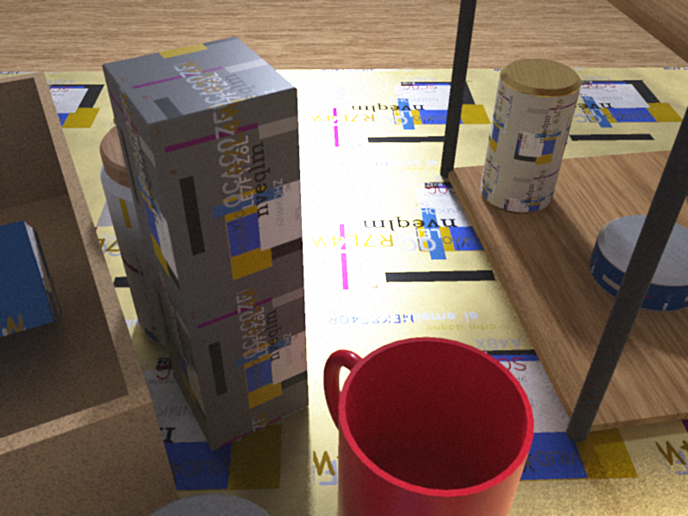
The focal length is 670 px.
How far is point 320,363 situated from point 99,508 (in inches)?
7.35

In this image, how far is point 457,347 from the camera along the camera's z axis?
1.137ft

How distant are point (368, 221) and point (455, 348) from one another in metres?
0.276

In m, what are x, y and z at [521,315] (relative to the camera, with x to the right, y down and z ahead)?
(0.135, 0.043, 0.512)

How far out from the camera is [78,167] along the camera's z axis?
673 millimetres

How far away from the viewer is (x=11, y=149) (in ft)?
1.917

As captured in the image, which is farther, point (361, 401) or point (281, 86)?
point (361, 401)

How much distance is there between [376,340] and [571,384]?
139mm

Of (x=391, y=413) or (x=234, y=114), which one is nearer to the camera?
(x=234, y=114)

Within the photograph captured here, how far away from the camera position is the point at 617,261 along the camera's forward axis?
50.8 cm

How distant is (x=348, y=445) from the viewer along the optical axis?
30.1 centimetres

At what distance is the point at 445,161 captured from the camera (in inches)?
25.79

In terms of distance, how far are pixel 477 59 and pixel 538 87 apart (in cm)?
230.1

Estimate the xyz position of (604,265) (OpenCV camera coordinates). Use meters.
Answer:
(0.201, 0.006, 0.519)

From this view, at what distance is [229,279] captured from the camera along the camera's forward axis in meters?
0.348

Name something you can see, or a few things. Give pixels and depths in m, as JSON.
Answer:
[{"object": "box", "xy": [220, 225], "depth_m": 0.325}, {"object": "mug", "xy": [426, 430], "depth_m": 0.397}, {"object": "can", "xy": [619, 253], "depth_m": 0.513}]

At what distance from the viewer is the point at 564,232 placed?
1.933 feet

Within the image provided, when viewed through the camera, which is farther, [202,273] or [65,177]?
[65,177]
